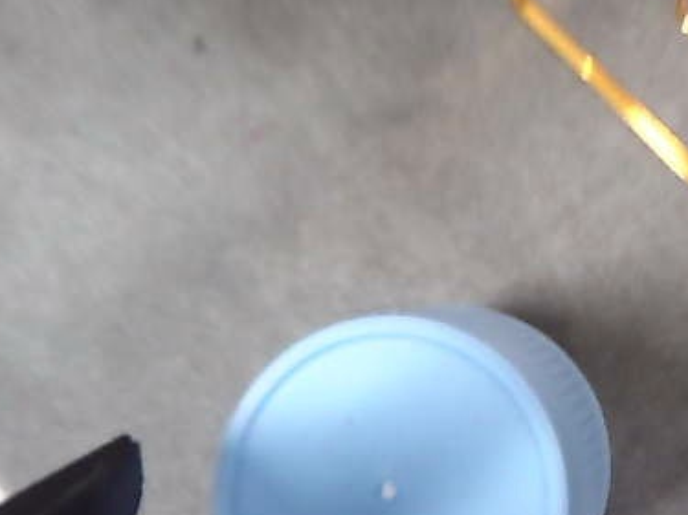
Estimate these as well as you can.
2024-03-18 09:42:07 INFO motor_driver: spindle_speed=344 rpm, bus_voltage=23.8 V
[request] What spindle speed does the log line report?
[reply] The log line reports a spindle speed of 344 rpm.
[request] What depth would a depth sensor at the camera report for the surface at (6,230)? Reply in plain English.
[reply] Roughly 32.1 centimeters from the viewpoint.
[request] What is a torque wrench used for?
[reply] Tightening bolts to a set torque
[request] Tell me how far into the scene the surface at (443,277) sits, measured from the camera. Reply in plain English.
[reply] The camera is 28.1 centimeters from the surface at (443,277).
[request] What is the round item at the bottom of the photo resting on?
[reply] The light blue round item is resting on a grey surface.
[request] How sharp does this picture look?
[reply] Soft and blurry
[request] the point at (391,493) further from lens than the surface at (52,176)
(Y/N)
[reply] N
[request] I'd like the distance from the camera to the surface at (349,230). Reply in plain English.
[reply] About 29.1 centimeters.
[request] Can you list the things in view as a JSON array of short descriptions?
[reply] ["light blue round lid or container", "shiny golden-yellow strip", "dark object at the lower left edge", "grey surface"]
